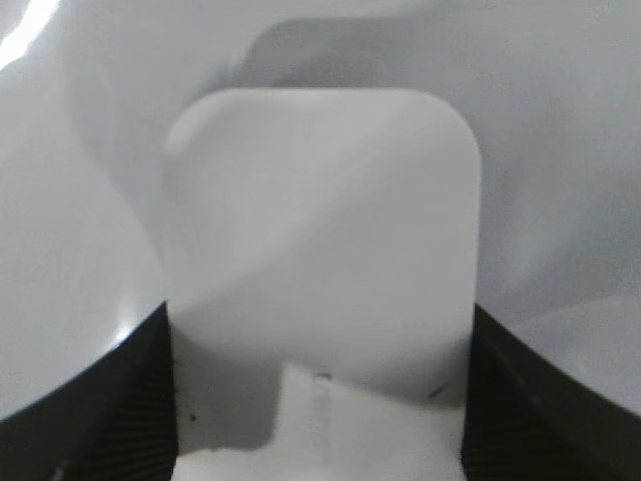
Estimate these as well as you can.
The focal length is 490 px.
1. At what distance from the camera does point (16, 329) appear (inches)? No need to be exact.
Approximately 6 in.
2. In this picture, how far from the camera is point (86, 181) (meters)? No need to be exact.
Approximately 0.13 m.
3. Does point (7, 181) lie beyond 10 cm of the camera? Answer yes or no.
Yes.
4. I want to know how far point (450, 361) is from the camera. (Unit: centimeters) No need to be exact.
Approximately 10 cm.
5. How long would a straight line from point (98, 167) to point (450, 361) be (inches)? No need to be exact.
Approximately 4 in.
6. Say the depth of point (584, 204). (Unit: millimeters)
Approximately 128 mm.
